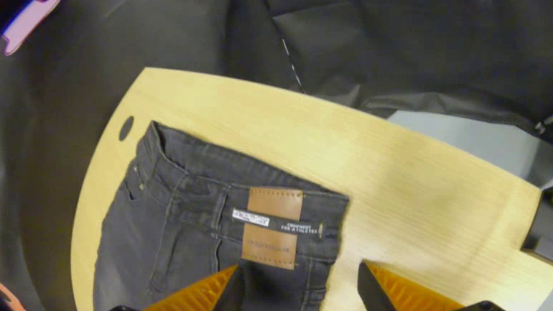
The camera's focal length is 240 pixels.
Any jeans in view? Return a boolean. -> True
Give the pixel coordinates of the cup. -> I don't see the cup anywhere in the frame.
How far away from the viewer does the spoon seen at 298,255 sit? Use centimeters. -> I can't spot any spoon.
Does this frame include the waistband? Return a boolean. -> True
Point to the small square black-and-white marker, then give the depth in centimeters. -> The camera can't see the small square black-and-white marker from here.
